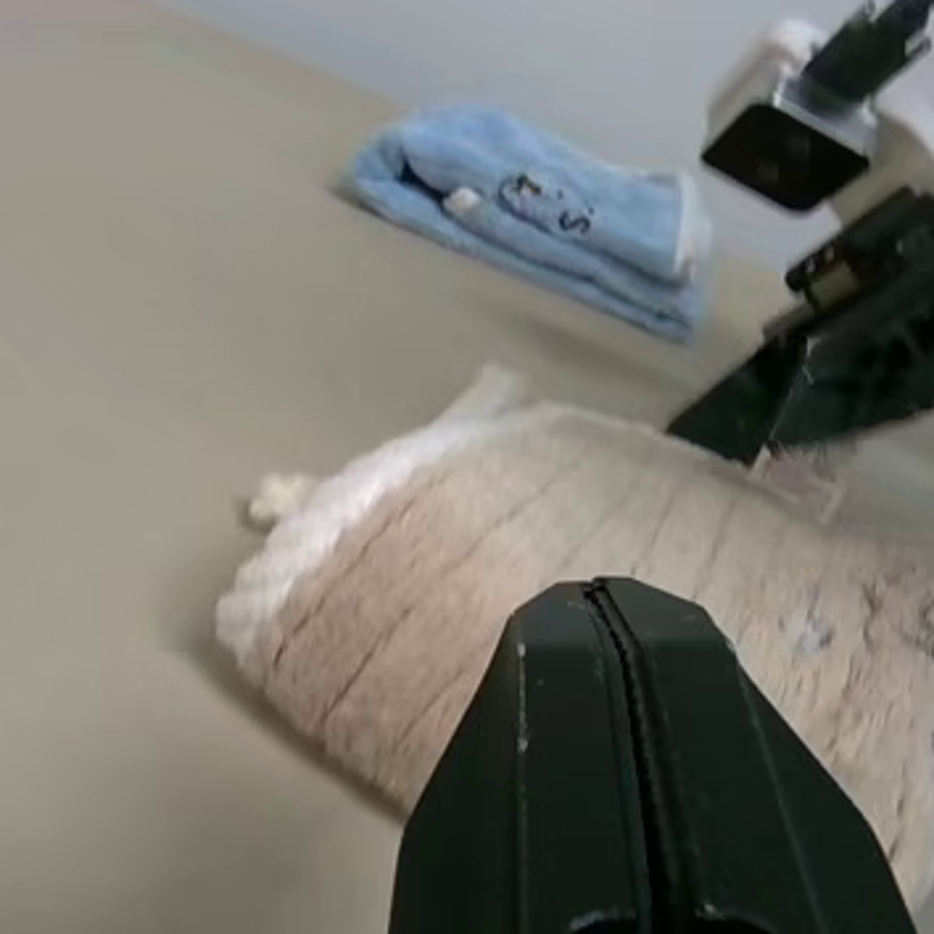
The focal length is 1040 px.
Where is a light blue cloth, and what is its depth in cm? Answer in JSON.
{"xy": [473, 180], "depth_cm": 42.5}
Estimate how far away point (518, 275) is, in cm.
43.2
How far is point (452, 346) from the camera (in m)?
0.337
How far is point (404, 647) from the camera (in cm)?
15.7
